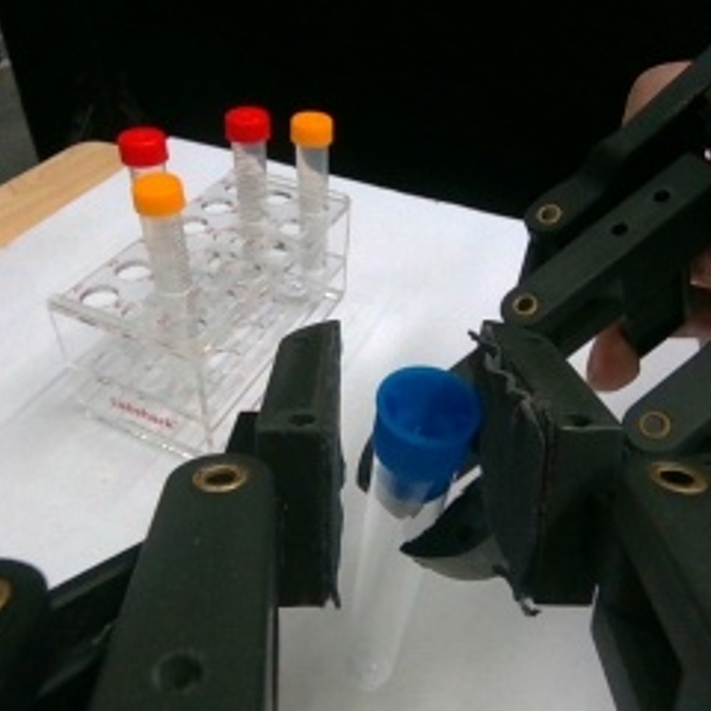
To grasp the blue cap, the gripper must open about 1.5 cm.
The blue cap sits 10.4 cm from the camera.
The real-world length of the blue cap comes to approximately 2.2 cm.
